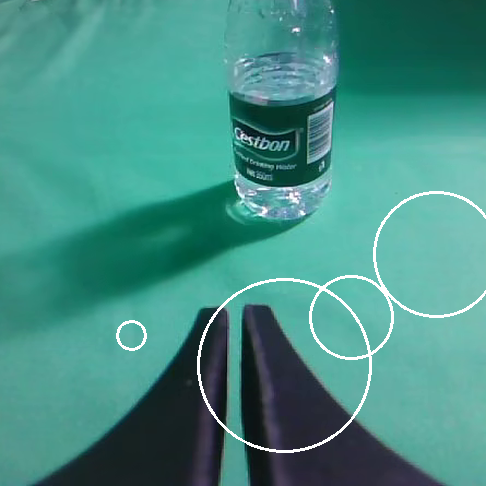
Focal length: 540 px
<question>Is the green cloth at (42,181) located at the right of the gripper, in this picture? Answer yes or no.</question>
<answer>No.</answer>
